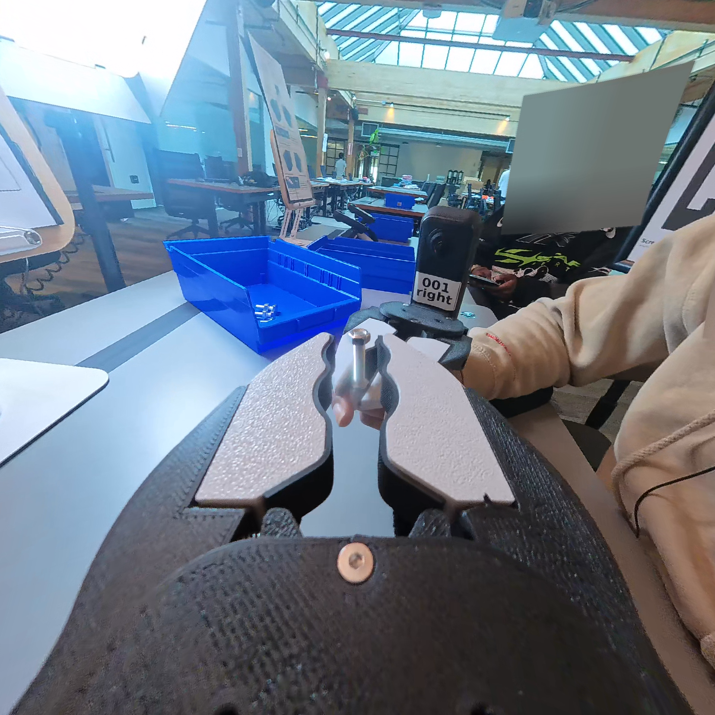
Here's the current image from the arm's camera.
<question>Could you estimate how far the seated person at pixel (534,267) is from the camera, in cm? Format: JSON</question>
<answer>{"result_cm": 103.2}</answer>
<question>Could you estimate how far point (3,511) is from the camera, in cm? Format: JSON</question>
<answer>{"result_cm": 22.0}</answer>
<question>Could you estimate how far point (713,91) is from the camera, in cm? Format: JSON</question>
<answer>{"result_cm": 49.5}</answer>
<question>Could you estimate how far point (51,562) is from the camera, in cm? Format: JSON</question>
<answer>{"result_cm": 19.7}</answer>
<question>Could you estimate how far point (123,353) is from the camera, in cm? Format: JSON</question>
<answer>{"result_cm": 40.5}</answer>
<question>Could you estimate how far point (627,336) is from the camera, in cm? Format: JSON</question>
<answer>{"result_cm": 33.8}</answer>
